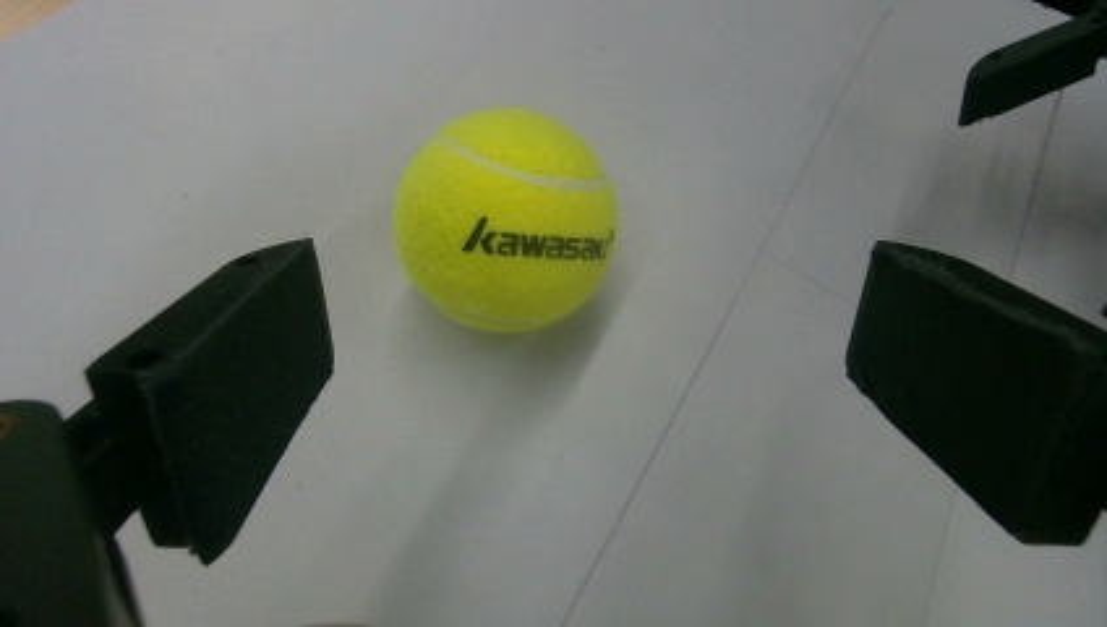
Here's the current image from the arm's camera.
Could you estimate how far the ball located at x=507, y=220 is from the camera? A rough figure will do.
143 mm.
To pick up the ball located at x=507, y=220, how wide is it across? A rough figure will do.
61 mm.
